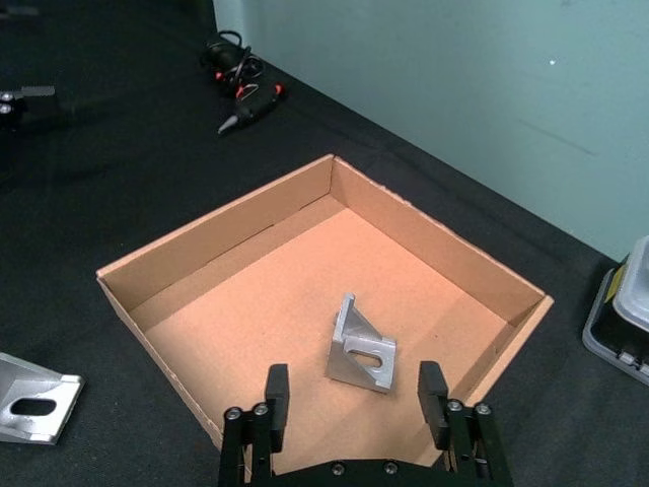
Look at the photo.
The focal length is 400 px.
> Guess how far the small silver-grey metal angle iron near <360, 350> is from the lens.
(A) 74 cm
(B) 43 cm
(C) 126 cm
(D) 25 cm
D
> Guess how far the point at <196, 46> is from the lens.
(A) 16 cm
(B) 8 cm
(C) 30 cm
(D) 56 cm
D
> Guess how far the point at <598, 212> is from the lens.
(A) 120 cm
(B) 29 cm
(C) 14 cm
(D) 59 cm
D
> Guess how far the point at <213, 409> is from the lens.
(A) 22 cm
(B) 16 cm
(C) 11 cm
A
